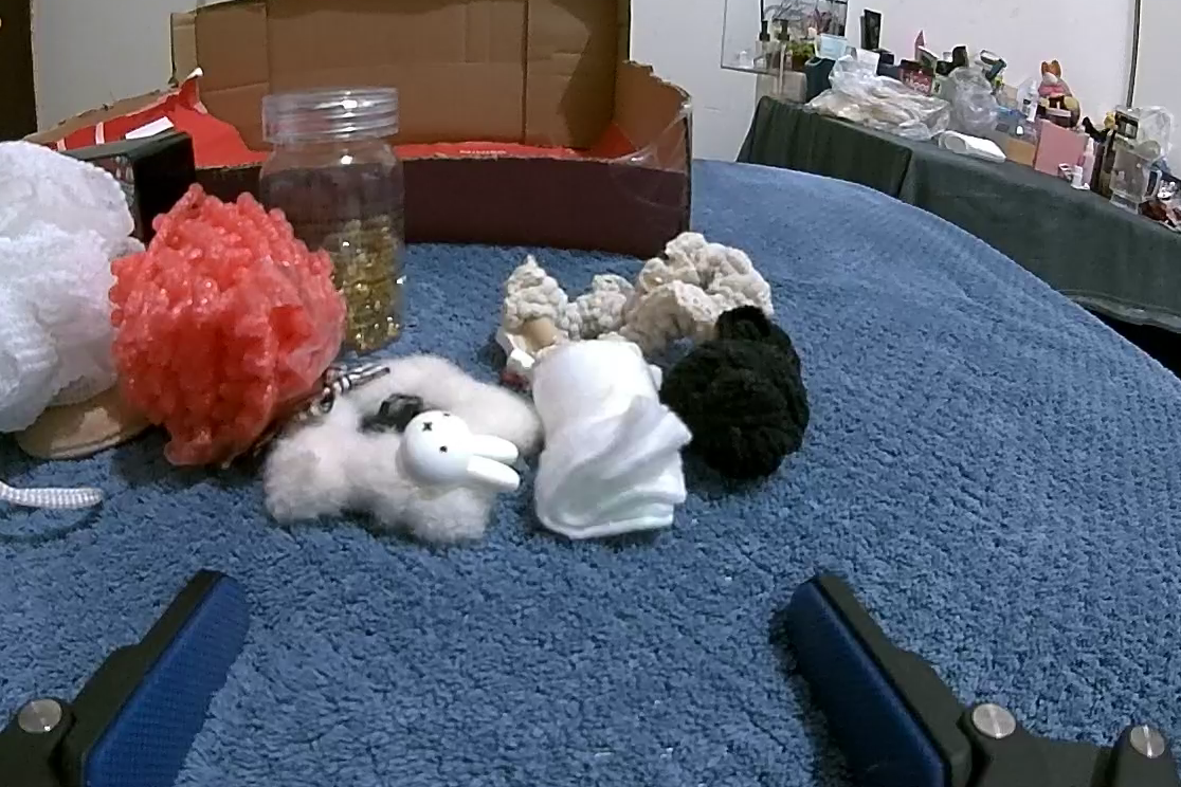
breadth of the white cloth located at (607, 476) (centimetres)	2.8
